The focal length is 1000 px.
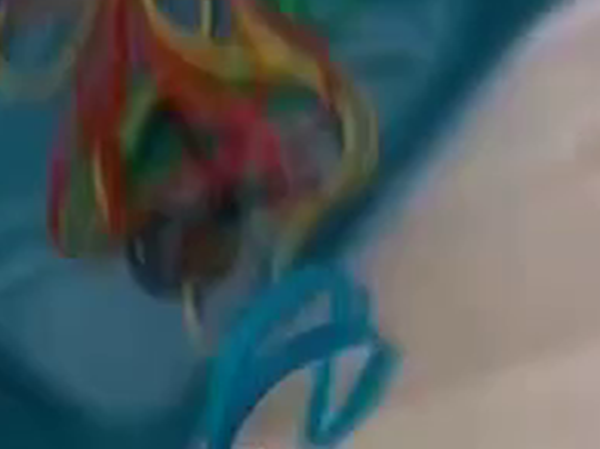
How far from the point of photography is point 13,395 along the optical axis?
0.931 feet

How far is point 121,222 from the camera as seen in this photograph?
29.6 cm

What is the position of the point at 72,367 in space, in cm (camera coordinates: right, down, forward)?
(-7.0, 4.4, 29.8)

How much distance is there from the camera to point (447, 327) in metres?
0.30

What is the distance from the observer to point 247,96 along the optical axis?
0.994 feet

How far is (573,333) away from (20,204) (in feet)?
0.55

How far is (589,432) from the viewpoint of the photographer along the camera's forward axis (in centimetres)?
29.8

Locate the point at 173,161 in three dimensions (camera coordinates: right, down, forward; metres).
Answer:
(-0.039, -0.018, 0.298)

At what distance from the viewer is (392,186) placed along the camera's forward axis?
0.919ft

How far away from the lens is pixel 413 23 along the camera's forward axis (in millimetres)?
310

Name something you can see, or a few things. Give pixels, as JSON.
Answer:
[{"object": "blue band", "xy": [284, 352]}]

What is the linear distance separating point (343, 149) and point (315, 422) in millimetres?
81

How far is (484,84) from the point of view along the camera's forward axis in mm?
260
